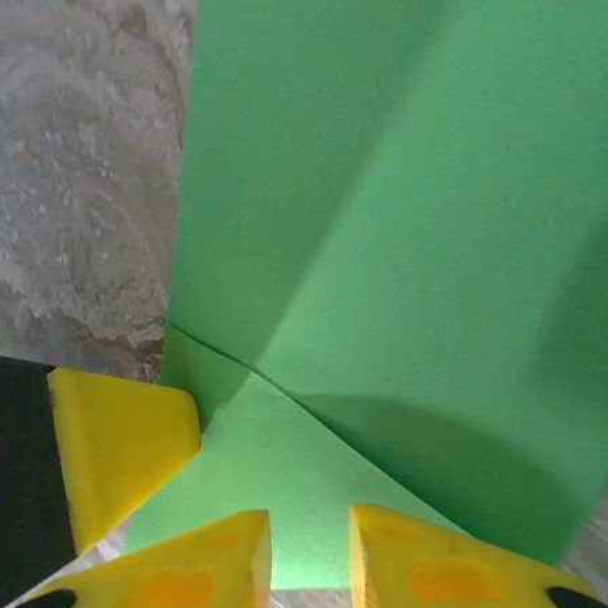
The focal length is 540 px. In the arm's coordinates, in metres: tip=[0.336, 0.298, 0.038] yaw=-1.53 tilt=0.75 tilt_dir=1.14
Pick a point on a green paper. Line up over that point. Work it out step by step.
Green paper: at (268, 456)
Going straight down, the gripper lands at: (367, 497)
Offset right in the image ≈ -0.026 m
Offset up in the image ≈ 0.003 m
Image right, in the arm's axes = (cos(yaw), sin(yaw)) = (cos(-1.53), sin(-1.53)) = (0.041, -0.999)
Image up, in the arm's axes = (-sin(yaw), cos(yaw)) = (0.999, 0.041)
Move = offset right × image right + offset up × image up = -0.026 × (0.041, -0.999) + 0.003 × (0.999, 0.041) = (0.002, 0.026) m
New position = tip + move = (0.336, 0.298) + (0.002, 0.026) = (0.338, 0.324) m
Distance to move = √(0.002² + 0.026²) = 0.026 m
Lined up before the move (within 0.02 m)? 0.026 ≥ 0.02, so no
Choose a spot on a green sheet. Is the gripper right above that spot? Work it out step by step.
Green sheet: at (460, 220)
Going straight down, the gripper lands at: (367, 497)
Offset right in the image ≈ 0.019 m
Offset up in the image ≈ 0.053 m
Image right, in the arm's axes = (cos(yaw), sin(yaw)) = (cos(-1.53), sin(-1.53)) = (0.041, -0.999)
Image up, in the arm's axes = (-sin(yaw), cos(yaw)) = (0.999, 0.041)
Move = offset right × image right + offset up × image up = 0.019 × (0.041, -0.999) + 0.053 × (0.999, 0.041) = (0.054, -0.017) m
New position = tip + move = (0.336, 0.298) + (0.054, -0.017) = (0.390, 0.281) m
Distance to move = √(0.054² + (-0.017)²) = 0.057 m
Lined up (within 0.02 m)? 0.057 ≥ 0.02, so no
